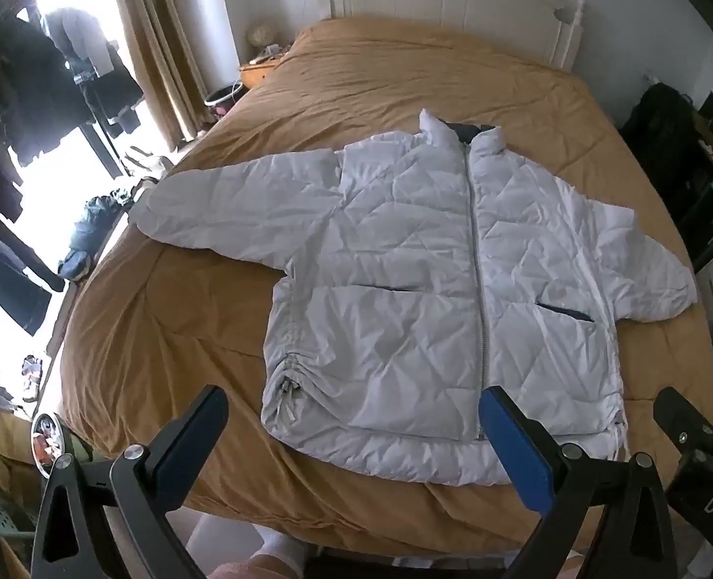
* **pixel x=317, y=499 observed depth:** 30 cm
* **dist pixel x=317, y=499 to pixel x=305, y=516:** 3 cm
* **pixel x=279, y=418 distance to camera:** 33 cm
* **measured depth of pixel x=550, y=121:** 78 cm
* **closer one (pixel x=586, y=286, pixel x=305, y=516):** pixel x=305, y=516
